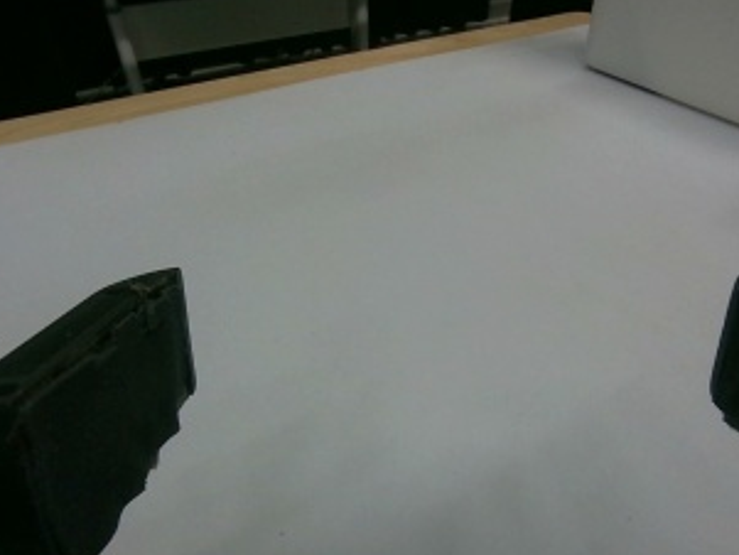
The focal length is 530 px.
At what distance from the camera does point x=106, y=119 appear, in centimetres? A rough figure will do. 44
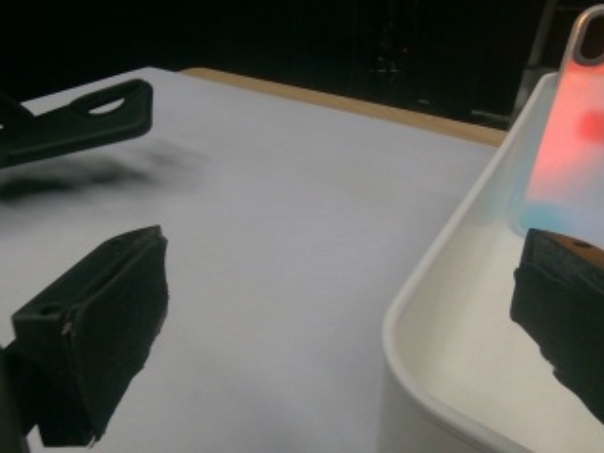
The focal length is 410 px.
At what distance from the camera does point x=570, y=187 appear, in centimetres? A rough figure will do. 26
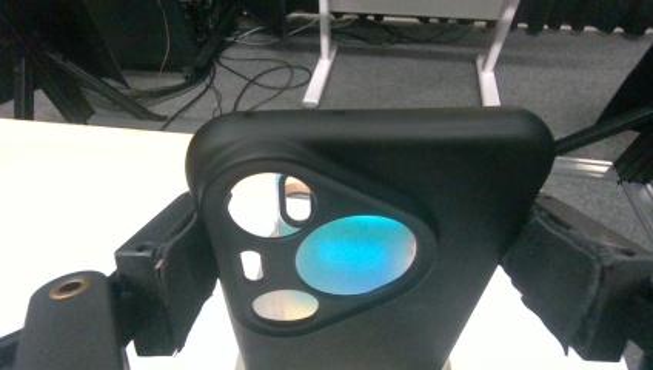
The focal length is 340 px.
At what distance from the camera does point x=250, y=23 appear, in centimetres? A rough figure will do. 193
